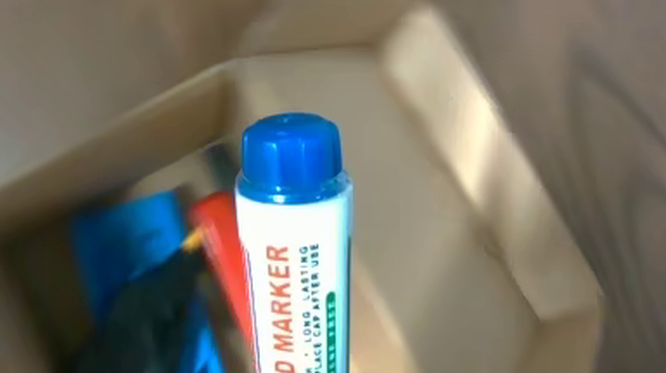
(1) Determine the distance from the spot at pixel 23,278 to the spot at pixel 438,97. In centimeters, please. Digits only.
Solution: 25.0
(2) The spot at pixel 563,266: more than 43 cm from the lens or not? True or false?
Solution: false
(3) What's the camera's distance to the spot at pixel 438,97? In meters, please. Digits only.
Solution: 0.338
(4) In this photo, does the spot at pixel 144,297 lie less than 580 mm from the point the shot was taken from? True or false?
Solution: true
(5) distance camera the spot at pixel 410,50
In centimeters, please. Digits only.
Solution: 33.8
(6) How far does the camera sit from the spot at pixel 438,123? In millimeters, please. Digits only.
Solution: 342
